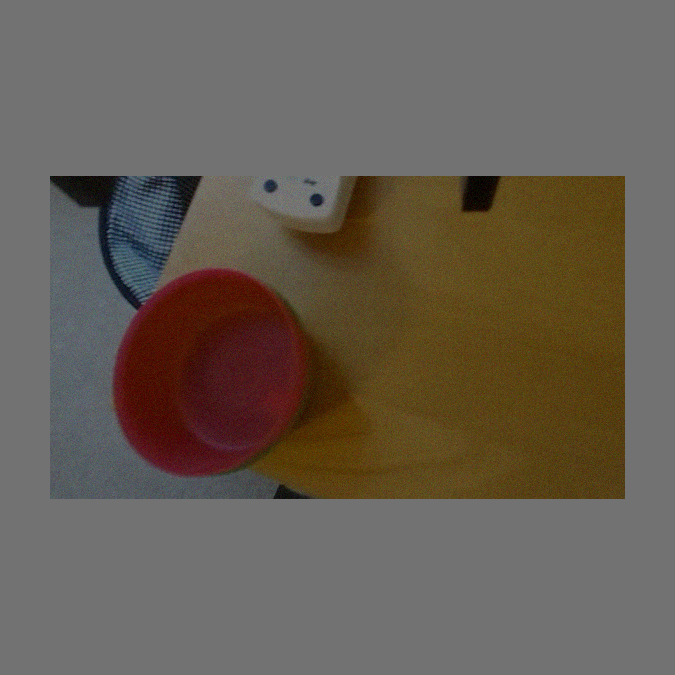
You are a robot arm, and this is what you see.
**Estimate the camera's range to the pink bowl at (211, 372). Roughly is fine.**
It's about 41 centimeters away.

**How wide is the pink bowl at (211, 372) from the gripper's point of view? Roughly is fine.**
I'd estimate 12 centimeters.

